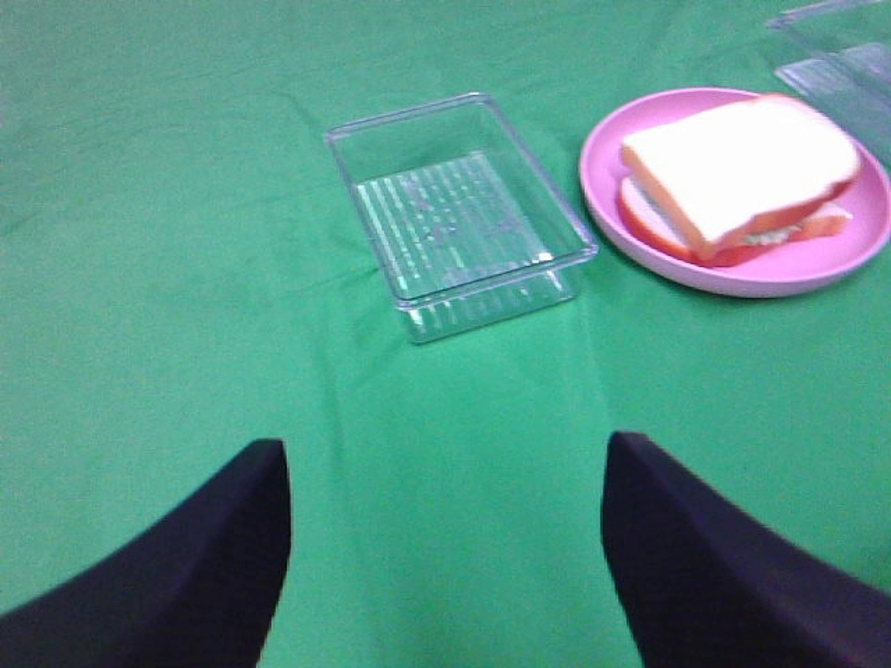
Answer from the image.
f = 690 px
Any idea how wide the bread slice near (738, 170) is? Roughly 13.9 cm.
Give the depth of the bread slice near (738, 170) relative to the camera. Estimated at 47.1 cm.
